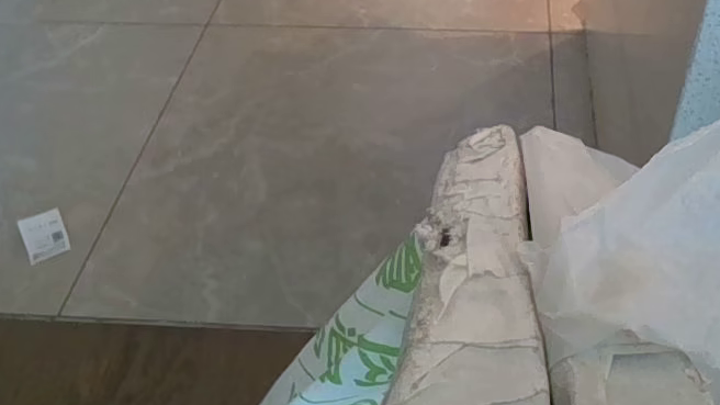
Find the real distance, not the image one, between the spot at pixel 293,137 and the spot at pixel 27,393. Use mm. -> About 473 mm.
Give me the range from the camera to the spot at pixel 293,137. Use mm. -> That's 1085 mm.
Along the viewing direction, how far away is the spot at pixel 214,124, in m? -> About 1.123 m from the camera.
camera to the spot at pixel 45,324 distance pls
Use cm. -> Looks like 91.0 cm.
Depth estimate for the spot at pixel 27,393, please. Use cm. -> Close to 84.9 cm.
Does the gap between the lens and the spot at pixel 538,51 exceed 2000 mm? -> No
